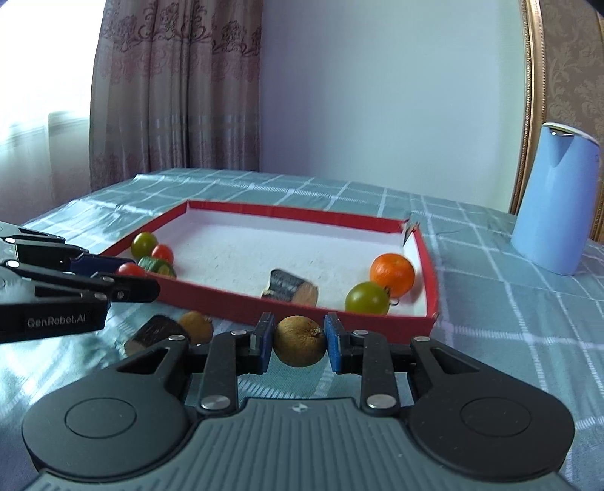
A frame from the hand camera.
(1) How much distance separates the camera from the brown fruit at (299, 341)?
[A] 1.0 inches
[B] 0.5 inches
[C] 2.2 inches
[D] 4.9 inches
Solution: D
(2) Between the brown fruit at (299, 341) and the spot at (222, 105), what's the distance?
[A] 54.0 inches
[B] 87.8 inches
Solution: A
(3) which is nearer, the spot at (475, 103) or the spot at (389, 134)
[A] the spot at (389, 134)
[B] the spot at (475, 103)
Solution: B
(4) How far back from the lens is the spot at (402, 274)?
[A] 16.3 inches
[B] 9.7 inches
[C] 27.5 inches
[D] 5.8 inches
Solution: B
